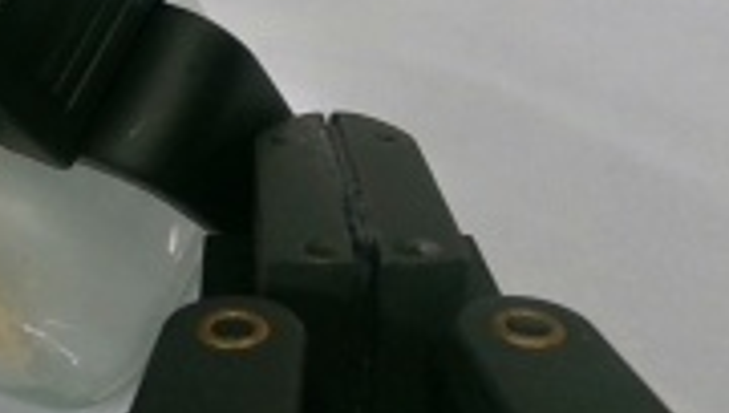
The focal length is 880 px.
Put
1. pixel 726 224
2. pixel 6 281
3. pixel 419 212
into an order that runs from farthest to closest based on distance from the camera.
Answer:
pixel 6 281, pixel 726 224, pixel 419 212

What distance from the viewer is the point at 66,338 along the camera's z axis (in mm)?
160

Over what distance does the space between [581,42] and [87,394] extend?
0.11 metres

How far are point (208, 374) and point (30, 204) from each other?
123 mm

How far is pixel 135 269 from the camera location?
0.16 metres

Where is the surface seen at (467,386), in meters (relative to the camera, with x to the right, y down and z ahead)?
(0.008, 0.014, 0.069)

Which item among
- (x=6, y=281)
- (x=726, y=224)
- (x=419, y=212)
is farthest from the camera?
(x=6, y=281)

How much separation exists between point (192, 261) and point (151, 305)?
1.1 centimetres

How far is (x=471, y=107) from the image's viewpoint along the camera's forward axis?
0.16m

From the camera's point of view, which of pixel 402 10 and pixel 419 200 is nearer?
pixel 419 200

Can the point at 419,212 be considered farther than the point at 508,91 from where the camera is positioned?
No

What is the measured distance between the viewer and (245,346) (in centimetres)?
6.7

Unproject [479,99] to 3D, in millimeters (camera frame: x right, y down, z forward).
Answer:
(20, -19, 160)

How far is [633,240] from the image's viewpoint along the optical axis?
14.5 cm

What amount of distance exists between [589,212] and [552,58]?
0.098ft

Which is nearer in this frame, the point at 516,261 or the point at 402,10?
the point at 516,261

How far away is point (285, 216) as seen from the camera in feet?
0.27

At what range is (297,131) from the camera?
0.328ft

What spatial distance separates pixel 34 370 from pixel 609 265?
0.334 ft

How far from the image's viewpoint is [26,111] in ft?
0.26

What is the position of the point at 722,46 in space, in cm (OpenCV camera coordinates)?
(6.0, -2.7, 15.5)

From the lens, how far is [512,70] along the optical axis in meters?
0.16
